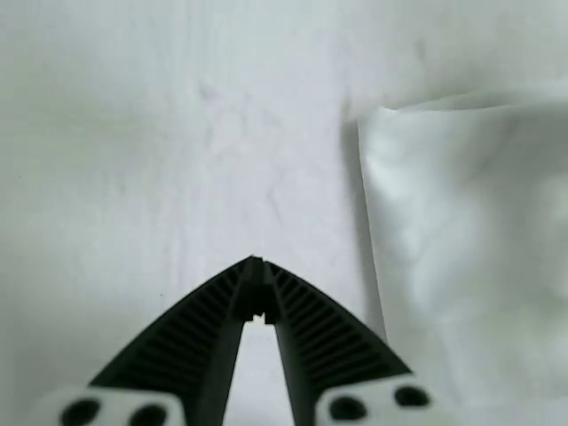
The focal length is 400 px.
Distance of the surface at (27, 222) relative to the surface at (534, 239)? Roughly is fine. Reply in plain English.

The surface at (534, 239) and the surface at (27, 222) are 26 centimeters apart.

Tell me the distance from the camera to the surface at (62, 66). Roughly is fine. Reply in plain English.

The distance from the camera to the surface at (62, 66) is 20 centimeters.

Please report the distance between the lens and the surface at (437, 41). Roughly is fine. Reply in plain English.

The estimated depth of the surface at (437, 41) from the camera is 19 centimeters.

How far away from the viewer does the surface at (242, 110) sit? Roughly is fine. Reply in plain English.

The surface at (242, 110) sits 20 centimeters from the camera.

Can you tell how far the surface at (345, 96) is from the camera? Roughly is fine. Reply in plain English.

The depth of the surface at (345, 96) is 19 centimeters.

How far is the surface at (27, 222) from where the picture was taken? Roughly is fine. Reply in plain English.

From where the picture was taken, the surface at (27, 222) is about 21 centimeters away.

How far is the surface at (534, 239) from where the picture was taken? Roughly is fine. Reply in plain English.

The distance from the camera to the surface at (534, 239) is 20 centimeters.

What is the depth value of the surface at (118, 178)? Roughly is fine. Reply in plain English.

Seen from the camera, the surface at (118, 178) lies at a depth of 20 centimeters.

